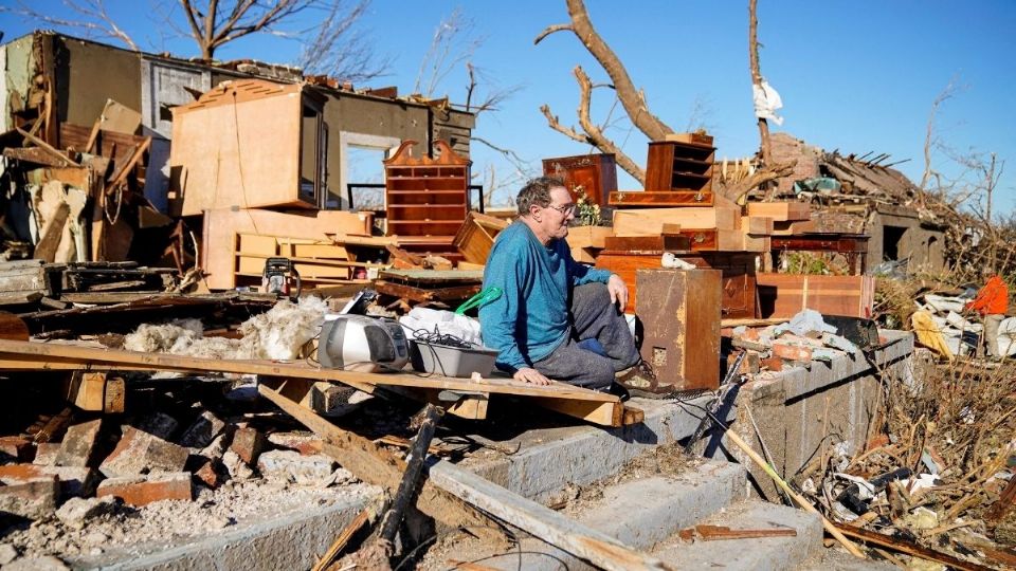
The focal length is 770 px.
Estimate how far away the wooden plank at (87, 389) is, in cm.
326.6
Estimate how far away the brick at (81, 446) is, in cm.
317.2
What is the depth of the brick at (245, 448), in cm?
344.7
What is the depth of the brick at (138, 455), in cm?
319.9
